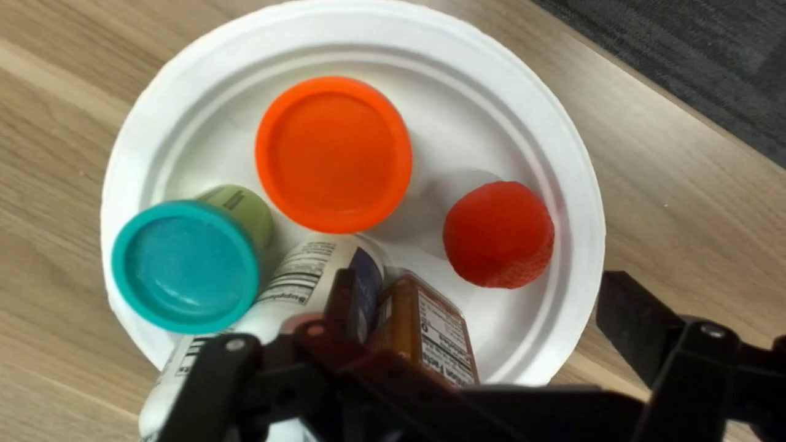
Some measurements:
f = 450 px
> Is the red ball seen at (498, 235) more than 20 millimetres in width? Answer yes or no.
Yes.
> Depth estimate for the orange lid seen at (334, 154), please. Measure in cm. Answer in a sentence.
The z-distance from the camera to the orange lid seen at (334, 154) is 14.2 centimetres.
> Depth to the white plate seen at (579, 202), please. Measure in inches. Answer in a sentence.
The distance between the lens and the white plate seen at (579, 202) is 7.3 inches.
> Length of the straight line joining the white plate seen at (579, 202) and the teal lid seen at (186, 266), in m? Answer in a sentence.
The distance of the white plate seen at (579, 202) from the teal lid seen at (186, 266) is about 0.154 metres.
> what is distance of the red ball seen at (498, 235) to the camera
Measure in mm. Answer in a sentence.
Looking through the camera, the red ball seen at (498, 235) is about 173 millimetres away.
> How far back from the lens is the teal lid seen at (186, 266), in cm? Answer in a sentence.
The distance between the lens and the teal lid seen at (186, 266) is 16.1 centimetres.
